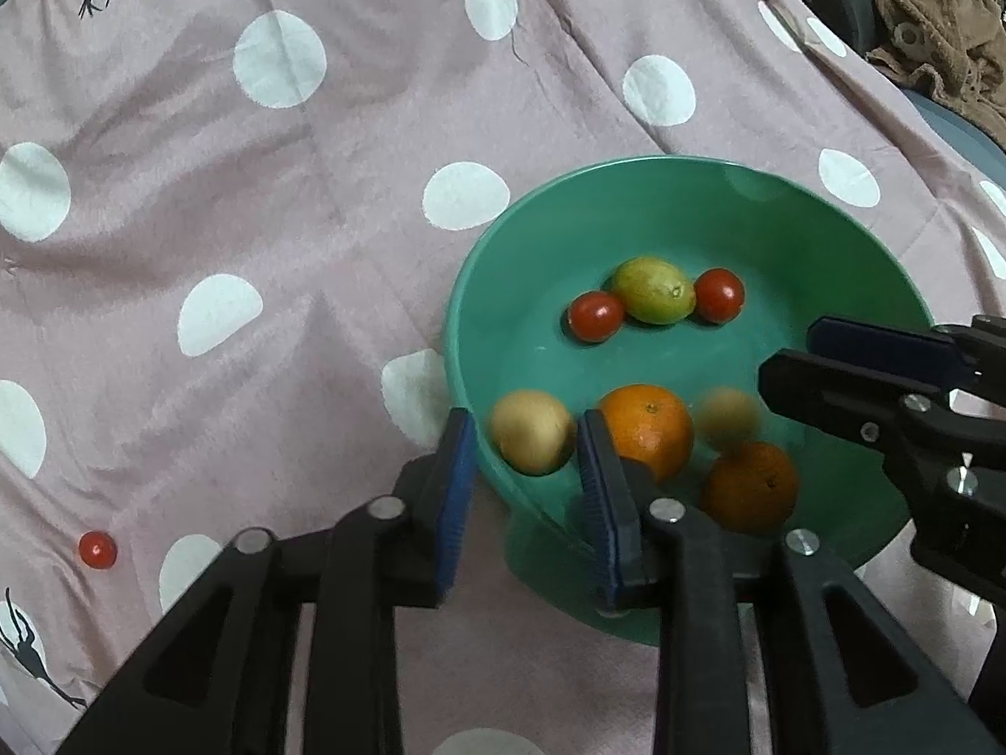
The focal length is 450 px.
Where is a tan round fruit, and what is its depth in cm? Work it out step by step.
Position in the image: (531, 428)
Edges: (505, 396), (560, 466)
Apparent span = √((560 - 505)² + (466 - 396)²) = 89 px
Real span ≈ 2.4 cm
Distance = focal length · real span / apparent span = 450 · 2.4 / 89 = 12.1 cm
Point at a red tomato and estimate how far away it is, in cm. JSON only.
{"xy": [719, 292], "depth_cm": 23.1}
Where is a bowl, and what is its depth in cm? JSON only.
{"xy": [806, 262], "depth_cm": 21.6}
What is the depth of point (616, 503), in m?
0.081
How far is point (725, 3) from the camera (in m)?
0.340
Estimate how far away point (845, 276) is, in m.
0.193
